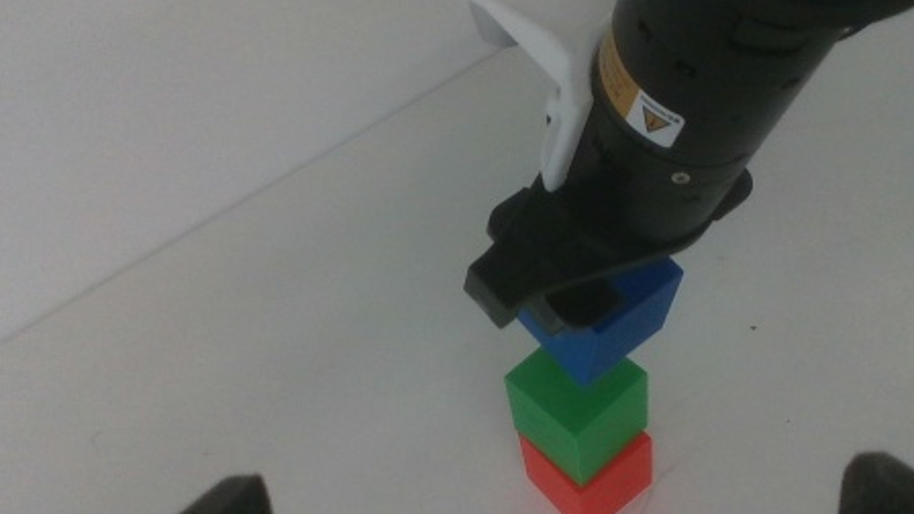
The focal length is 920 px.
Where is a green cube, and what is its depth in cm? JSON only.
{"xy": [580, 421], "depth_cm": 43.9}
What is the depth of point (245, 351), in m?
0.63
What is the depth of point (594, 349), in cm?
37.9
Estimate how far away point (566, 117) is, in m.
0.27
